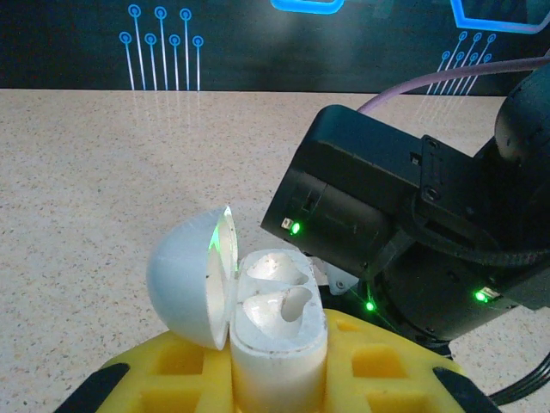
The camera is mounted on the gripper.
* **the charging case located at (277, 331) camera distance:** 6.7 cm.
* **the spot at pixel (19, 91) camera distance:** 52.2 cm.
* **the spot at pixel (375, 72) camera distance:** 67.4 cm.
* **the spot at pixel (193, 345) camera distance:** 6.9 cm.
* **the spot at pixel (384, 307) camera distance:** 18.0 cm.
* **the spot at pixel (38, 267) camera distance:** 32.4 cm.
